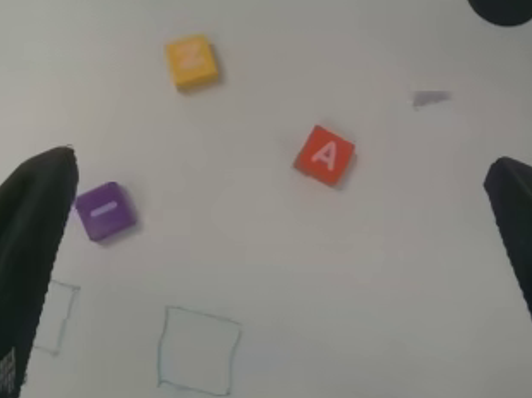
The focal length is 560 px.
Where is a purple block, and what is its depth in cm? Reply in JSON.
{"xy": [102, 206], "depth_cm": 35.4}
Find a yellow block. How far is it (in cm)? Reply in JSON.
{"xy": [191, 57], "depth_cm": 37.2}
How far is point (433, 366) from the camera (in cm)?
36.2
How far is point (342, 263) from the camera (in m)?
0.370
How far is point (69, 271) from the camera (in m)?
0.362
